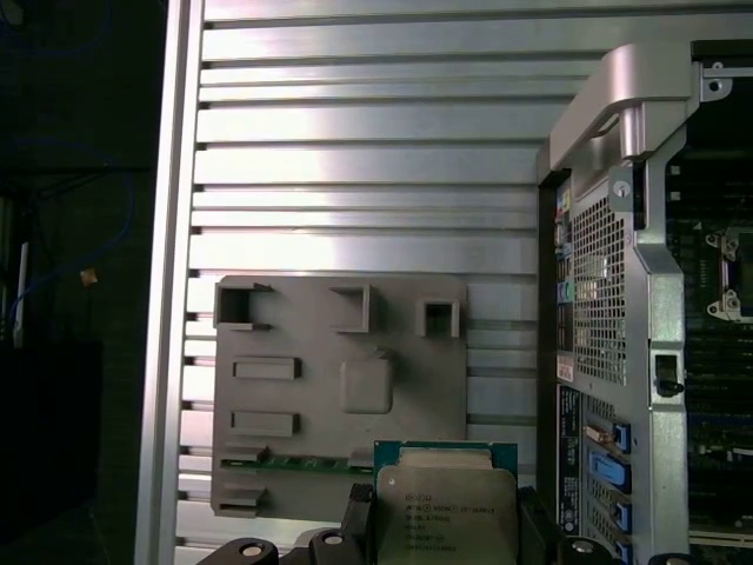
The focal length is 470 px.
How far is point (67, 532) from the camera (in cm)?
127.0
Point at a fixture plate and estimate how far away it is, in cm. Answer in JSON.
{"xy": [342, 377], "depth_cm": 26.1}
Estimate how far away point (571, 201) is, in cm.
34.4
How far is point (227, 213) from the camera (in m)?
0.427
